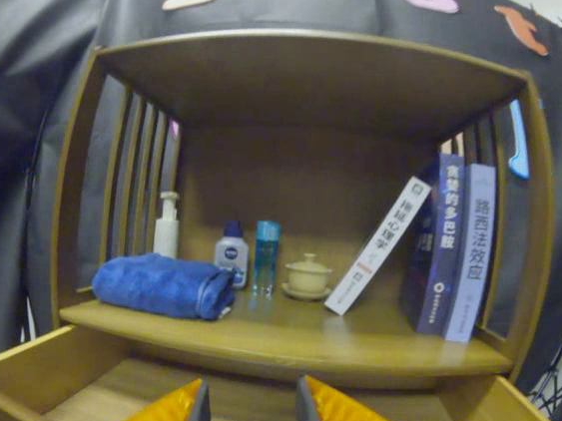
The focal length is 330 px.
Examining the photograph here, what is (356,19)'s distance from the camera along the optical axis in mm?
780

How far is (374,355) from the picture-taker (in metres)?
0.298

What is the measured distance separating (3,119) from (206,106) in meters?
0.510

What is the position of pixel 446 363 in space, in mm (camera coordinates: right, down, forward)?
(178, 174, 274)

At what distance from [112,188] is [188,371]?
12.68 inches

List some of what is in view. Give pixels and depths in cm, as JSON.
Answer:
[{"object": "small lotion bottle", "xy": [232, 252], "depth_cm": 57.2}, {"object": "upright books", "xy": [450, 246], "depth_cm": 37.9}, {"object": "folded blue towel", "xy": [163, 286], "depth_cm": 35.7}, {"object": "small lidded cup", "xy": [307, 276], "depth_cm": 51.9}, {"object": "countertop", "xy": [287, 339], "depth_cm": 32.9}, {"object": "wooden cabinet", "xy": [307, 75], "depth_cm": 42.7}]

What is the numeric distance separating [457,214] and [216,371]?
0.414 m

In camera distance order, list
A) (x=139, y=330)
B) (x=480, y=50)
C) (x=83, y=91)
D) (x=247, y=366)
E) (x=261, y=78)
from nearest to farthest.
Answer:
(x=139, y=330) → (x=83, y=91) → (x=247, y=366) → (x=261, y=78) → (x=480, y=50)

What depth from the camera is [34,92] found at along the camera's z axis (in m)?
0.617

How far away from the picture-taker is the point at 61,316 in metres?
0.307

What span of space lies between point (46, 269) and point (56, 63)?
651 millimetres

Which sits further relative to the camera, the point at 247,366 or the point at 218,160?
the point at 218,160

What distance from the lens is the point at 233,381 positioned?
381mm

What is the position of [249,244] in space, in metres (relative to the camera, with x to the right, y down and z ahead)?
(-0.063, 0.078, 0.643)

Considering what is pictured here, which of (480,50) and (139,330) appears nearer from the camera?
(139,330)

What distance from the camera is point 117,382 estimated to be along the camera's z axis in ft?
1.105

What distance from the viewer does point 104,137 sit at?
71.4 centimetres

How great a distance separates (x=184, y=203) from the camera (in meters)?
0.671
